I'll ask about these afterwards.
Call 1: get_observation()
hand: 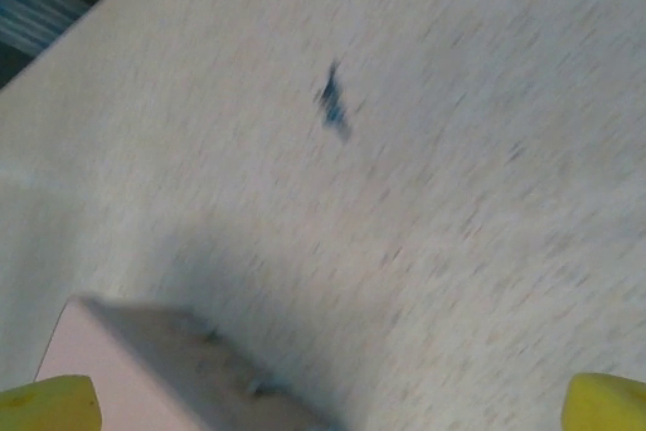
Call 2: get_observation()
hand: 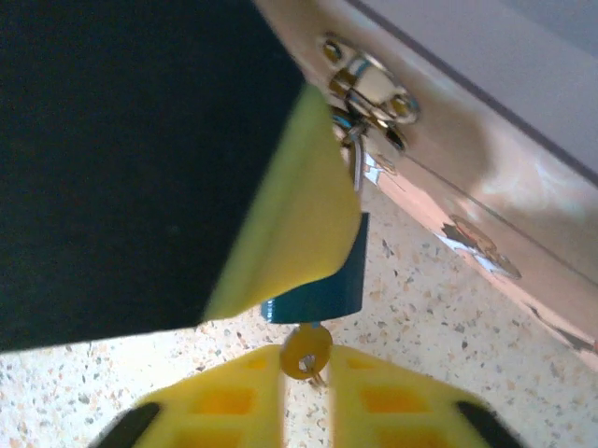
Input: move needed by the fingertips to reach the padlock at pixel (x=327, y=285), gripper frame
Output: 0.2 inches right, 1.0 inches up and 0.0 inches back to get there.
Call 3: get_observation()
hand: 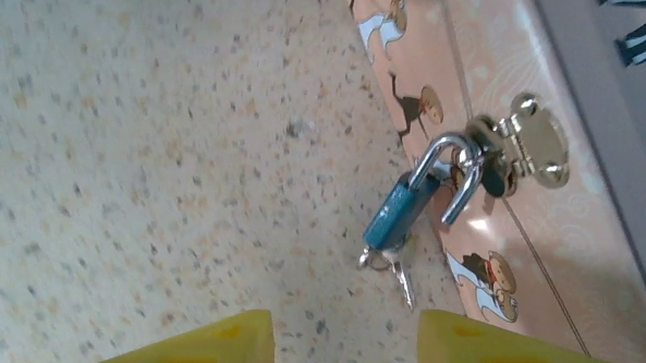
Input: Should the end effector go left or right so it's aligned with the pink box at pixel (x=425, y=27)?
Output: I'm going with right.
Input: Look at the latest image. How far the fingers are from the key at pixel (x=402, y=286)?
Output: The gap is 2.9 inches.
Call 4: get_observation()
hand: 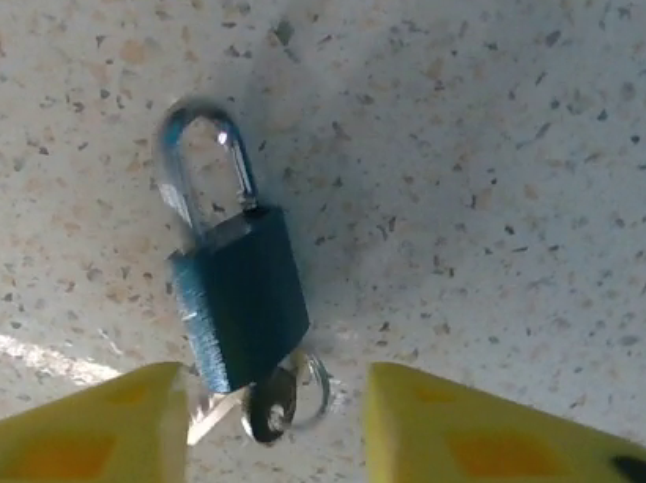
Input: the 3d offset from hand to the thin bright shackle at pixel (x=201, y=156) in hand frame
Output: Approximately 0.5 inches left, 0.9 inches up and 1.4 inches forward.
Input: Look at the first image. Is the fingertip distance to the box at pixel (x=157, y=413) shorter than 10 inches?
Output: Yes.
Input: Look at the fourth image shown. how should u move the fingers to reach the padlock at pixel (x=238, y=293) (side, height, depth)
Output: To get to the padlock at pixel (x=238, y=293): 0.3 inches left, 0.2 inches up and 0.7 inches forward.
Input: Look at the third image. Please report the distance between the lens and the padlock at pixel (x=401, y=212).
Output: Around 5.3 inches.
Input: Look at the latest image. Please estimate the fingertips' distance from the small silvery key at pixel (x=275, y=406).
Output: Something like 1.2 inches.
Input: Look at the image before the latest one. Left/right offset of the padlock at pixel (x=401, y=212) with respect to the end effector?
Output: Probably 0.7 inches right.
